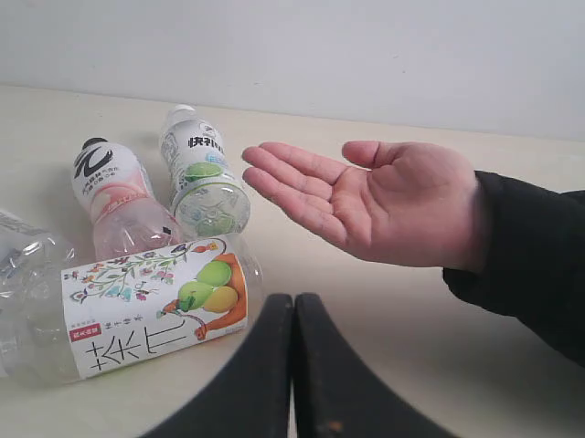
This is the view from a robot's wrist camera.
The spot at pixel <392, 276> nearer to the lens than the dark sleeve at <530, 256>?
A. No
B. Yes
A.
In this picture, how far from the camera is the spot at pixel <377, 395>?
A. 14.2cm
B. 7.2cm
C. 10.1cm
B.
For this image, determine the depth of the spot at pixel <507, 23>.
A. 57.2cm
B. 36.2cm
A.
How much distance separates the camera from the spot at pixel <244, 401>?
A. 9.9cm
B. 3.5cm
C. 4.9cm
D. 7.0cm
D.
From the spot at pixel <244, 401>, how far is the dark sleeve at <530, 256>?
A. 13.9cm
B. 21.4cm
B.
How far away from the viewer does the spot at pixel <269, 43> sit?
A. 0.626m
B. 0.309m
A.
